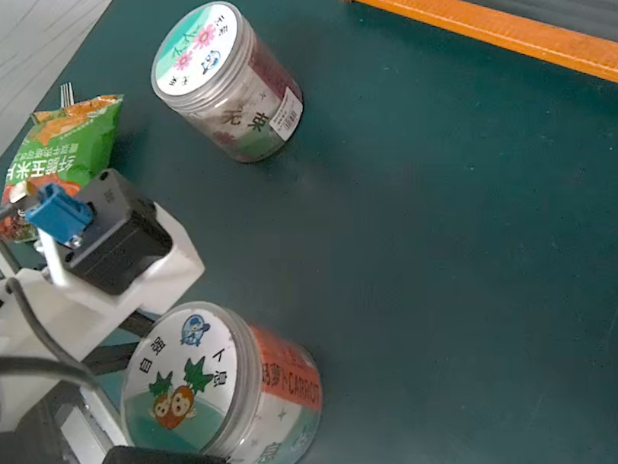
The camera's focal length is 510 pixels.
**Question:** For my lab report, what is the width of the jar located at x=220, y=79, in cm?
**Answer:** approx. 7.7 centimetres

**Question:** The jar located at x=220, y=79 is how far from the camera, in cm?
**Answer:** approx. 36.1 centimetres

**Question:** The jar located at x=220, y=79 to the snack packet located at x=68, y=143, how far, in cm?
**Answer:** approx. 22.8 centimetres

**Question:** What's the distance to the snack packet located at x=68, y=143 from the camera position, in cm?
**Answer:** approx. 49.7 centimetres

